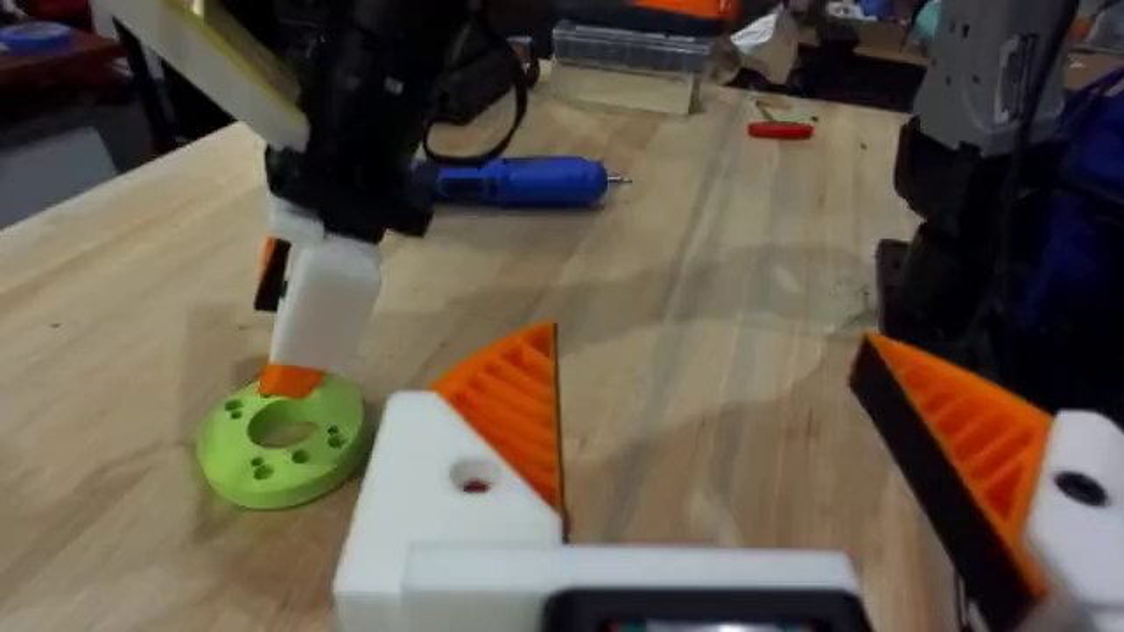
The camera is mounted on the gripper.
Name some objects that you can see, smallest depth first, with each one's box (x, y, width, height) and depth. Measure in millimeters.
green plastic disc: [197, 376, 174, 133], 335 mm
blue electric screwdriver: [414, 156, 215, 51], 579 mm

